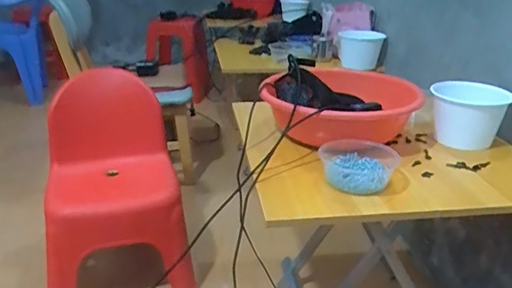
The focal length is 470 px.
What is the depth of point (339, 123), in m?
0.974
